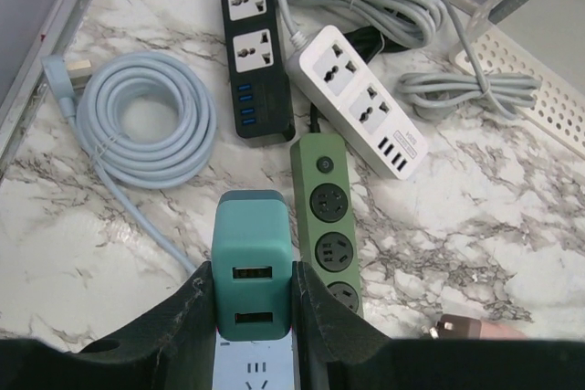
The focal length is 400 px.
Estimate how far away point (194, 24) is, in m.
0.378
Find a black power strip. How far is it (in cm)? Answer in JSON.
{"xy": [261, 100], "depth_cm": 34.2}
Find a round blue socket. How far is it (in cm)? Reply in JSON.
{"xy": [253, 363], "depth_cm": 32.9}
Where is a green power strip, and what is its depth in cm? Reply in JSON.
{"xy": [318, 152], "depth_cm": 36.5}
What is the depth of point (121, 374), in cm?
4.6
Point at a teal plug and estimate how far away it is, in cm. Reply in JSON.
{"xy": [250, 238], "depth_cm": 12.9}
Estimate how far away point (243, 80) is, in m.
0.346
